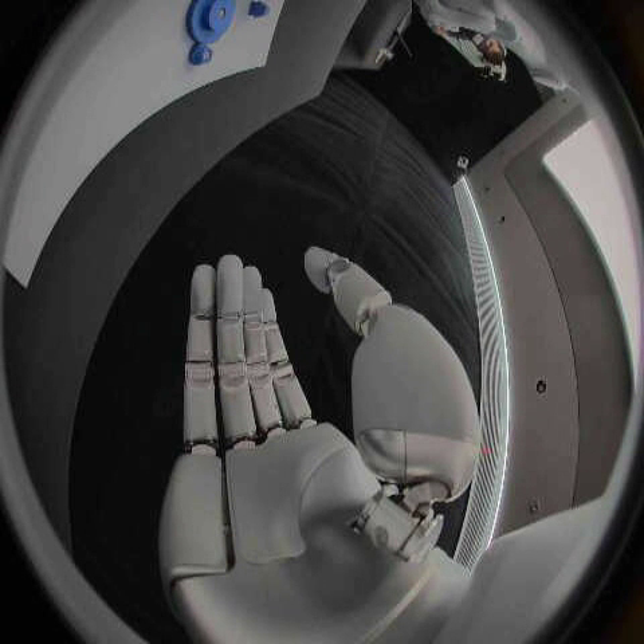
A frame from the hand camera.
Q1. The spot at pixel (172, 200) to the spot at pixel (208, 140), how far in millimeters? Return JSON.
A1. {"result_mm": 96}

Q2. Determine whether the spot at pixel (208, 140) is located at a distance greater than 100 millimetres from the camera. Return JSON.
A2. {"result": true}

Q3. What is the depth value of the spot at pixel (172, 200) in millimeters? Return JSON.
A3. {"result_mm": 199}

